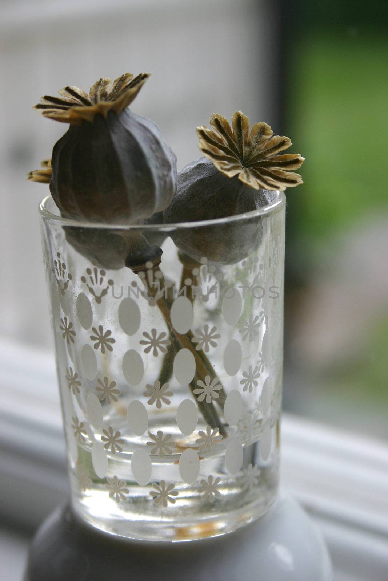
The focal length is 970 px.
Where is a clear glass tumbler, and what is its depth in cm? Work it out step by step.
Pixel: (170, 369)
Edges: (162, 226), (176, 540)
Span in pixels = √((176 - 162)² + (540 - 226)²) = 314 px
True span ≈ 8.7 cm
Distance from the camera = focal length · true span / span in pixels = 970 · 8.7 / 314 = 26.9 cm
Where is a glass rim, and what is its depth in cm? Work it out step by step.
Pixel: (164, 226)
Edges: (43, 218), (284, 204)
Span in pixels = √((284 - 43)² + (218 - 204)²) = 241 px
True span ≈ 6.3 cm
Distance from the camera = focal length · true span / span in pixels = 970 · 6.3 / 241 = 25.4 cm
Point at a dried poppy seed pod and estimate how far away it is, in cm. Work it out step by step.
Pixel: (230, 187)
Edges: (193, 257), (263, 124)
Span in pixels = √((263 - 193)² + (257 - 124)²) = 150 px
True span ≈ 4.0 cm
Distance from the camera = focal length · true span / span in pixels = 970 · 4.0 / 150 = 25.9 cm
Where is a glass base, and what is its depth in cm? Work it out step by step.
Pixel: (187, 504)
Edges: (72, 504), (276, 490)
Span in pixels = √((276 - 72)² + (504 - 490)²) = 204 px
True span ≈ 5.8 cm
Distance from the camera = focal length · true span / span in pixels = 970 · 5.8 / 204 = 27.6 cm
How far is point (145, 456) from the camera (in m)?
0.267
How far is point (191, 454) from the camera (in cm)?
26.5
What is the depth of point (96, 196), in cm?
23.9
